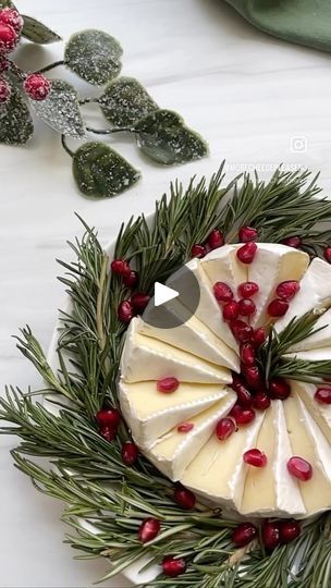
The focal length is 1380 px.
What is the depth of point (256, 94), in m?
0.76
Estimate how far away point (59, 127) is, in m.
0.73
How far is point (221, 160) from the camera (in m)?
0.74
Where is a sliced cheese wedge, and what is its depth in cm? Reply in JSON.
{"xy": [164, 360], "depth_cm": 63.6}
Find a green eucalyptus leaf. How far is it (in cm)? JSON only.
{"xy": [169, 138], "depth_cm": 73.7}
